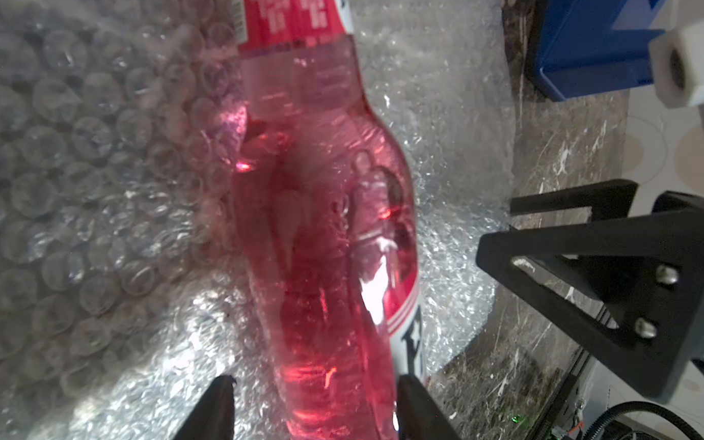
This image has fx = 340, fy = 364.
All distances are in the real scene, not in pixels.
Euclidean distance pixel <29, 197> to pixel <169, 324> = 5.1 cm
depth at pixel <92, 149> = 8.2 cm
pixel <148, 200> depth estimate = 9.4 cm
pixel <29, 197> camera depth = 7.5 cm
